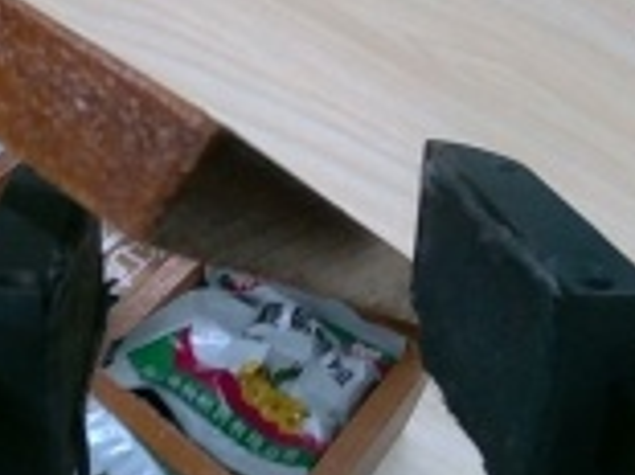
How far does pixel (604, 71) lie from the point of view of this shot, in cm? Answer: 39 cm
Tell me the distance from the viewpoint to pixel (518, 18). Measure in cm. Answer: 40 cm
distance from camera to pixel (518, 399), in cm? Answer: 8 cm
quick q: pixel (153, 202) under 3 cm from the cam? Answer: No
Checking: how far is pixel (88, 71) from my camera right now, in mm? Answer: 66 mm
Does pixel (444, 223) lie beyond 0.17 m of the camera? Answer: No
